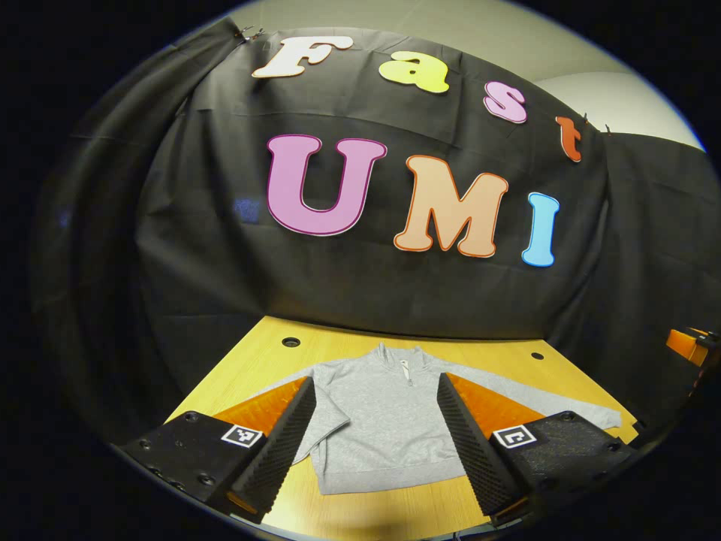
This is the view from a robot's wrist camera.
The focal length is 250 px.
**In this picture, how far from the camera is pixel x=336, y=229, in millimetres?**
616 mm

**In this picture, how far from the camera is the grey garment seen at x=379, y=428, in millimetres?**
345 mm

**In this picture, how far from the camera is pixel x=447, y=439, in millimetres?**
303 mm

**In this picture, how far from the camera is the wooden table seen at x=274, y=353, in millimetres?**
545 mm

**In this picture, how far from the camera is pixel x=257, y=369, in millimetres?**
468 mm

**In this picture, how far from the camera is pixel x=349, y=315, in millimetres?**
707 mm

